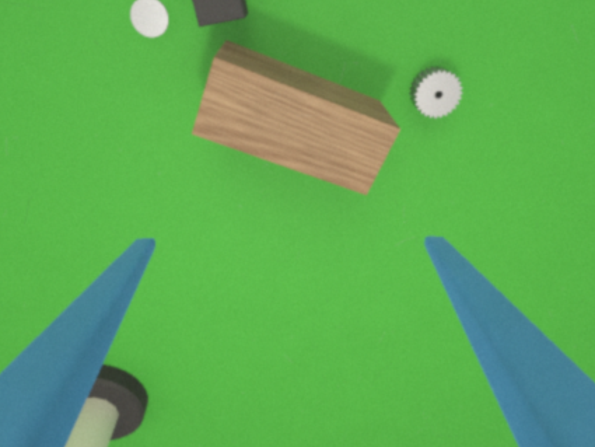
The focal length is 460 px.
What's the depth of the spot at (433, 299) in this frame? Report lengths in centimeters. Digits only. 40.6
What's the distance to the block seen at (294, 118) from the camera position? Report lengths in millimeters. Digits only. 257
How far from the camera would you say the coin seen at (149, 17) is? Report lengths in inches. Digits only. 11.1
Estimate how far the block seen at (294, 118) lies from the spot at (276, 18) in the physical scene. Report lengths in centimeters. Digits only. 7.8
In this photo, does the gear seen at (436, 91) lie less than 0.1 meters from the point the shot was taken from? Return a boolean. false
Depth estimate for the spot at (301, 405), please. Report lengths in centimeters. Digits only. 47.1
